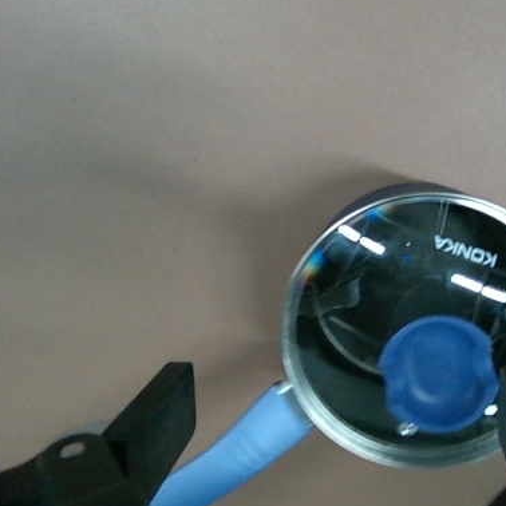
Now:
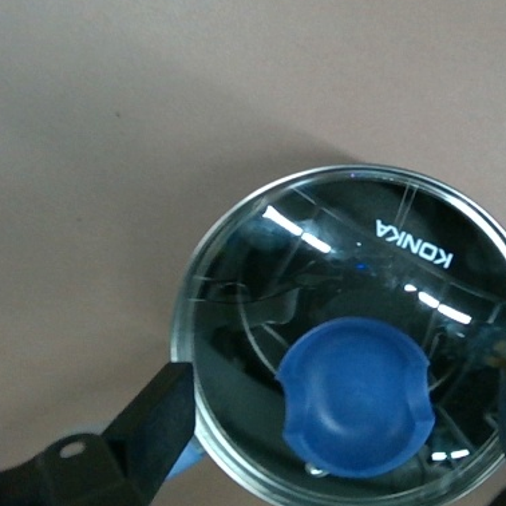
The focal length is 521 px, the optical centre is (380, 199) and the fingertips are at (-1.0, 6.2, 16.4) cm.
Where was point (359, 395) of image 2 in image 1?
[440, 372]
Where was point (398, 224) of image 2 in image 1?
[449, 234]
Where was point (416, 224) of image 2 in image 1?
[466, 234]
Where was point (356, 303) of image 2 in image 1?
[421, 298]
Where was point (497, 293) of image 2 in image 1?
out of view
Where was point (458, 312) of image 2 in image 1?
[498, 291]
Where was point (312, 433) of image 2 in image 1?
[408, 403]
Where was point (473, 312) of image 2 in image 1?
out of view
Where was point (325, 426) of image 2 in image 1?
[417, 397]
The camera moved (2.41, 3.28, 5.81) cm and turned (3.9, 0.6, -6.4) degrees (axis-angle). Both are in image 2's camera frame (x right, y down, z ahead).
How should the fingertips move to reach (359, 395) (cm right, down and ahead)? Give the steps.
In image 1: (440, 372)
Lens distortion: small
With the camera's turn undone = (440, 372) rotated by (-3.9, -0.6, 6.4) degrees = (414, 418)
Shift in x = 414 − 359 = 55 px
Pixels from centre = 414 − 380 = 34 px
Depth = (focal length × move right − pixels from centre × move ahead) ÷ shift = (521 × 2.41 − 34 × 5.81) ÷ 55 = (1255.61 − 197.54) ÷ 55 = 1058.07 ÷ 55 = 19.2 cm
Right of the camera = (x − centre x) × depth ÷ focal length = (359 − 380) × 19.2 ÷ 521 = -0.8 cm
Down from the camera = (y − centre y) × depth ÷ focal length = (395 − 199) × 19.2 ÷ 521 = 7.2 cm
Offset = (right, down, depth) − fingertips = (-0.8, 7.2, 19.2) − (-1.0, 6.2, 16.4) = (0.2, 1.0, 2.8) cm
Would the fingertips close on that exact spot? no
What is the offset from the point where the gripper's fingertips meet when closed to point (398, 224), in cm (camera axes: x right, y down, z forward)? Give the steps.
In image 1: (449, 234)
Lens distortion: small
With the camera's turn undone = (449, 234) rotated by (-3.9, -0.6, 6.4) degrees = (438, 277)
Shift in y = 277 − 224 = 53 px
Pixels from centre = 277 − 199 = 78 px
Depth = (focal length × move down − pixels from centre × move ahead) ÷ shift = (521 × 3.28 − 78 × 5.81) ÷ 53 = (1708.88 − 453.18) ÷ 53 = 1255.7 ÷ 53 = 23.7 cm
Right of the camera = (x − centre x) × depth ÷ focal length = (398 − 380) × 23.7 ÷ 521 = 0.8 cm
Down from the camera = (y − centre y) × depth ÷ focal length = (224 − 199) × 23.7 ÷ 521 = 1.1 cm
Offset = (right, down, depth) − fingertips = (0.8, 1.1, 23.7) − (-1.0, 6.2, 16.4) = (1.8, -5.1, 7.3) cm
Would the fingertips close on that exact spot? no
